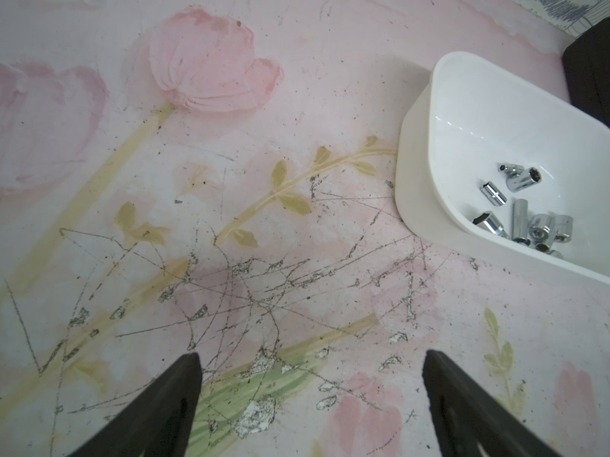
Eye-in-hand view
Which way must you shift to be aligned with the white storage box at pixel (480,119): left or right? Right
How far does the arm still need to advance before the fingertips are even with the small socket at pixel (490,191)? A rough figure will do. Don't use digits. Two hundred three millimetres
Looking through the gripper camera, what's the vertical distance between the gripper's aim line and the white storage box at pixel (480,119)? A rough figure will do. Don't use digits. Fifty-five millimetres up
